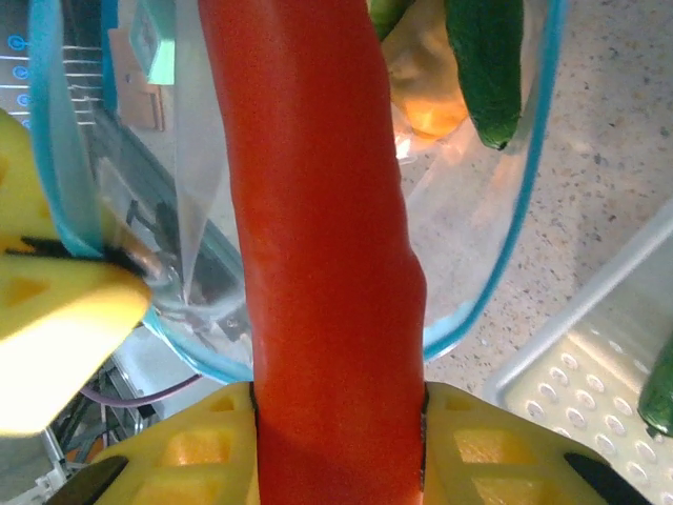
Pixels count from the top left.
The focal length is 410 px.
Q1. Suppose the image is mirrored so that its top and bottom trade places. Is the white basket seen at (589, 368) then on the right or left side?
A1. right

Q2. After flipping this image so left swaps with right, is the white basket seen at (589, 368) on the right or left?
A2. left

